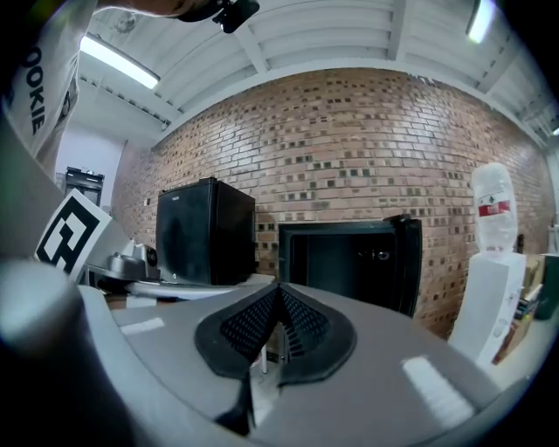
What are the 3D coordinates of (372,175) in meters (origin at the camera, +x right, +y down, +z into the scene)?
(0.523, -0.248, 0.632)

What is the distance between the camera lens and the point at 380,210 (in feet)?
2.00

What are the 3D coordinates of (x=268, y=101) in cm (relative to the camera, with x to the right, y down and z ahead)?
(-9.4, -99.1, 89.1)

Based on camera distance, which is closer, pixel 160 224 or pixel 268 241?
pixel 160 224

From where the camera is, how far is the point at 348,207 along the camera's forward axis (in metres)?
0.67

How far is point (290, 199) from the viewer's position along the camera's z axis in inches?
30.36

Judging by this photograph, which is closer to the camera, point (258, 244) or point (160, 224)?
point (160, 224)

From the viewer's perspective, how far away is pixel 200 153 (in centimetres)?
108.5

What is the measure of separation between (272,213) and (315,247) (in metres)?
0.33

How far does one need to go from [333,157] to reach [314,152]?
0.12 metres

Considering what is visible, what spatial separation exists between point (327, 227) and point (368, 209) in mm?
447

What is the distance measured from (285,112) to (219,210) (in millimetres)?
896

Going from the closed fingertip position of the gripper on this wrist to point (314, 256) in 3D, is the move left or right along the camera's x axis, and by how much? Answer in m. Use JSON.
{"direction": "right", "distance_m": 0.178}

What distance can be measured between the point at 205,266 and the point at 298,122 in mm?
1004

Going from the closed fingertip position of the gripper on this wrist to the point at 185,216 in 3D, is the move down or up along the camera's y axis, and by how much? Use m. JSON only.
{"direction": "up", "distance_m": 0.061}

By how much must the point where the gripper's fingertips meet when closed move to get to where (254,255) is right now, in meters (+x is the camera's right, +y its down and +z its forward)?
(-0.144, 0.166, 0.660)

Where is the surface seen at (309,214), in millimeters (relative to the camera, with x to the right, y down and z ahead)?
(169, -26, 730)

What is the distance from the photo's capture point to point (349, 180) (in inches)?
26.46

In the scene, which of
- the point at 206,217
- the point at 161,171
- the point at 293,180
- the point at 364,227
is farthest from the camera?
the point at 161,171

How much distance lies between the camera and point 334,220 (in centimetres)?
68.5

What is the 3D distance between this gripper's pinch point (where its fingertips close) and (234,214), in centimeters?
51.7

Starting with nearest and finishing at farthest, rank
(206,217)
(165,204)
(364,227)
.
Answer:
(364,227) → (206,217) → (165,204)

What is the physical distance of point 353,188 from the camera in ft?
2.18

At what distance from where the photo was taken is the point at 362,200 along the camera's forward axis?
0.65 meters

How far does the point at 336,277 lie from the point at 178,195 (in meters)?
0.81

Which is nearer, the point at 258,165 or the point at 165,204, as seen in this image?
the point at 165,204

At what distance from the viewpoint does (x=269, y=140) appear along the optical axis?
85.2 cm
